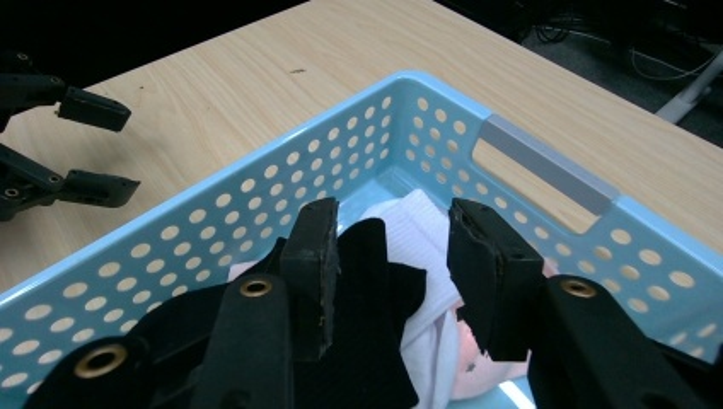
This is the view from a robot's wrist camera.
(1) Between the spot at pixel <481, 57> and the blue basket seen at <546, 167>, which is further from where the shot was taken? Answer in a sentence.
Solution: Of the blue basket seen at <546, 167> and the spot at pixel <481, 57>, the more remote from the camera is the spot at pixel <481, 57>.
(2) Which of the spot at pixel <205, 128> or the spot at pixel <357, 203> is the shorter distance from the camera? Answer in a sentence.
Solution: Between the spot at pixel <357, 203> and the spot at pixel <205, 128>, the nearer to the camera turns out to be the spot at pixel <357, 203>.
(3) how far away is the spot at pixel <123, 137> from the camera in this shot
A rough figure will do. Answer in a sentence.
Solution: The spot at pixel <123, 137> appears at a camera distance of 32 cm.
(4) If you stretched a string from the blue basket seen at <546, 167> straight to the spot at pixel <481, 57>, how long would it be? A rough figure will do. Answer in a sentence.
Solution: The 3D distance between the blue basket seen at <546, 167> and the spot at pixel <481, 57> comes to 24 cm.
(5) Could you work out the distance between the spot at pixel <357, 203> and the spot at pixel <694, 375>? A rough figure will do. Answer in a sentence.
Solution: The distance separating the spot at pixel <357, 203> and the spot at pixel <694, 375> is roughly 23 cm.
